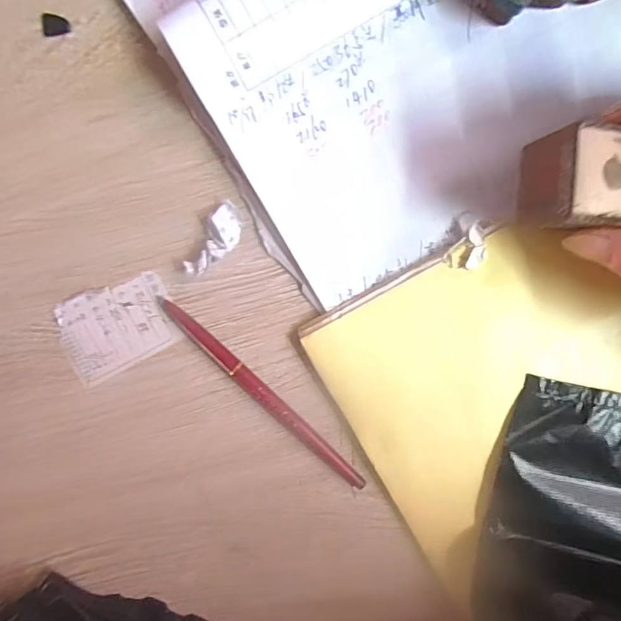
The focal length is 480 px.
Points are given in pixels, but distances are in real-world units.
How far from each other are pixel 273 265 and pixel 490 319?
11.1cm

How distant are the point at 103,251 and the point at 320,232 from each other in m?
0.119

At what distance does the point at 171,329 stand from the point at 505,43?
0.216 m

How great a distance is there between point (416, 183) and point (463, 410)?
0.375ft

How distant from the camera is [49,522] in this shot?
11.13 inches

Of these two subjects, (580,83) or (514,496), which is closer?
(580,83)

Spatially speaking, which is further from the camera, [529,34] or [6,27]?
[6,27]

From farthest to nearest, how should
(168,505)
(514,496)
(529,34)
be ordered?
(168,505)
(514,496)
(529,34)

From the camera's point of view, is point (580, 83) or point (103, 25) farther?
point (103, 25)

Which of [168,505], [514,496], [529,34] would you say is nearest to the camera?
[529,34]

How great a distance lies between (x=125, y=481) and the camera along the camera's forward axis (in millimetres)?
272

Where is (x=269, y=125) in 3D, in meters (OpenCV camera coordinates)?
(-0.020, -0.089, 0.230)

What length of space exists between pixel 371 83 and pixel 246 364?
153 mm

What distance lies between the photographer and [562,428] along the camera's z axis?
23.6cm

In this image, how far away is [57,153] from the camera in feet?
0.836

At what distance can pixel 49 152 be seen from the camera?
10.04 inches

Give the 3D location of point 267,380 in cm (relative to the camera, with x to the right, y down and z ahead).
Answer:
(-2.3, 3.8, 25.6)

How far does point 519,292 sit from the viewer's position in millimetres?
228

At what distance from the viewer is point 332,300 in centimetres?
24.3

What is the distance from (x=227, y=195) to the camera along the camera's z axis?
0.245m

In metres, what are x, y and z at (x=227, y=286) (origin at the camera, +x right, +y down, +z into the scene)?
(-0.044, -0.013, 0.253)

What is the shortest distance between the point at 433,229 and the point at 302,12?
116mm

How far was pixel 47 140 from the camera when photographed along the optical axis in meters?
0.254
